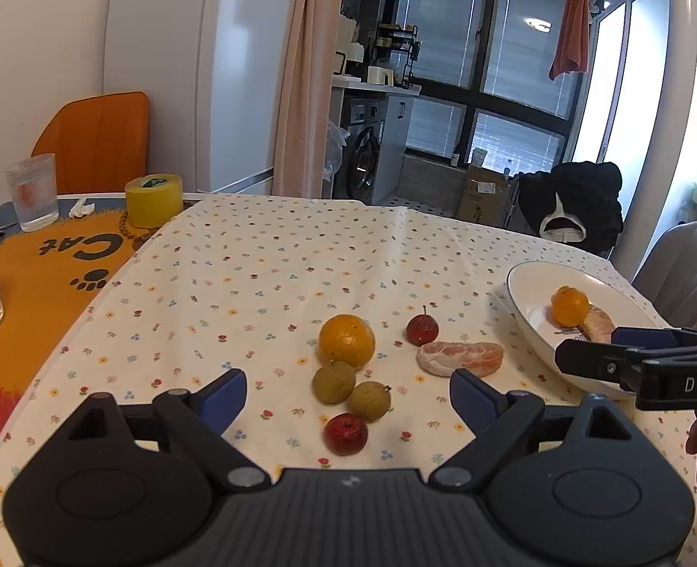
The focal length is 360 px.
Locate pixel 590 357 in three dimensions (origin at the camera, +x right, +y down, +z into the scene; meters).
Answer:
(0.134, 0.041, 0.160)

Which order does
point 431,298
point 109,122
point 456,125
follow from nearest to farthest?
point 431,298 < point 109,122 < point 456,125

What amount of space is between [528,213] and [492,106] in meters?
1.707

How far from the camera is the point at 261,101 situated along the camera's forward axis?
96.8 centimetres

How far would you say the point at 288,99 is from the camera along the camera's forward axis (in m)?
1.057

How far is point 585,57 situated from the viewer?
1350 millimetres

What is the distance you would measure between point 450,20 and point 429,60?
415 millimetres

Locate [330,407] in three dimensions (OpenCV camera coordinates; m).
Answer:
(-0.012, 0.080, 0.218)

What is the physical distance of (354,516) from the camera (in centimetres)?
4.9

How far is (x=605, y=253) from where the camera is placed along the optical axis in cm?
113.0

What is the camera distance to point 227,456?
64 millimetres

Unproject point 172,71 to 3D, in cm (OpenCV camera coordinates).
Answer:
(-47.9, -57.9, 75.1)

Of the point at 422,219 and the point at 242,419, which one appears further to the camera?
the point at 422,219

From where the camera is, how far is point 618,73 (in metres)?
1.250

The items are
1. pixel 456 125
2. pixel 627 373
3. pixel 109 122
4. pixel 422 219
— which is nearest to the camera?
pixel 627 373

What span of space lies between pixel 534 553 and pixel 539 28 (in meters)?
3.048

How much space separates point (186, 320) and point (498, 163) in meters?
2.844

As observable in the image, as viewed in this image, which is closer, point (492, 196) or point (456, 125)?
point (492, 196)

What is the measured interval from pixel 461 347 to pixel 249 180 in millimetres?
981

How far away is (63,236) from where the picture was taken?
35.7 centimetres

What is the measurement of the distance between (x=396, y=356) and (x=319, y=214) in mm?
274

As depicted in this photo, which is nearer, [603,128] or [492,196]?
[603,128]

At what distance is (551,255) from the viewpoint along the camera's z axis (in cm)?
49.1
